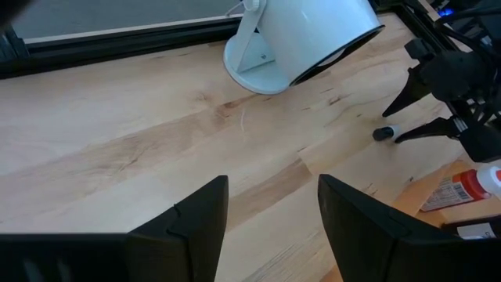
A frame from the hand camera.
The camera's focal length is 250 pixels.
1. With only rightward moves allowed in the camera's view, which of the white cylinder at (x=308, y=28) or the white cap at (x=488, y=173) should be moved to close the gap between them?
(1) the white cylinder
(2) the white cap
(1)
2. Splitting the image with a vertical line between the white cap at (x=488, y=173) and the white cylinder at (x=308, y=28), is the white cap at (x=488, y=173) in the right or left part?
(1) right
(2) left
(1)
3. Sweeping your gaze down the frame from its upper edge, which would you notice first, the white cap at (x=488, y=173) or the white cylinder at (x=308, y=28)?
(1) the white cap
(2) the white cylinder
(2)
